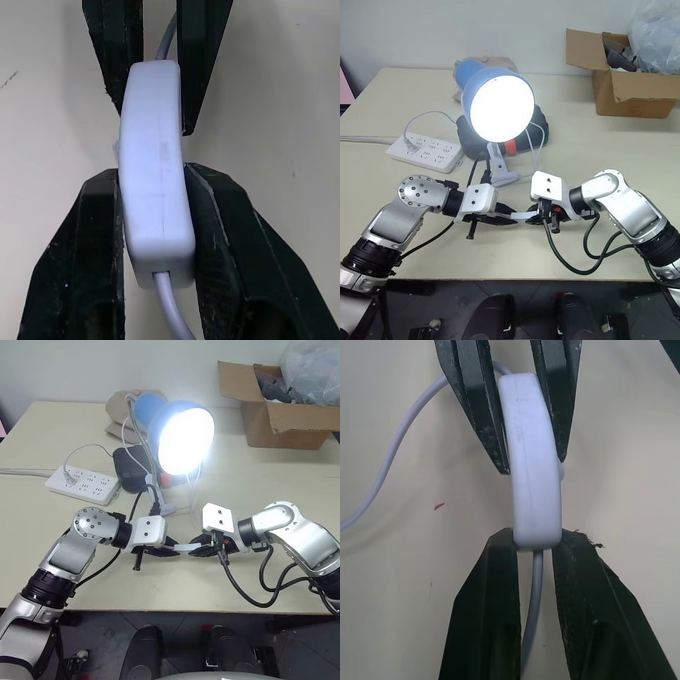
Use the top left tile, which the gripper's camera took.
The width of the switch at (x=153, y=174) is 0.5 in.
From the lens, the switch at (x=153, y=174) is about 3.3 in away.
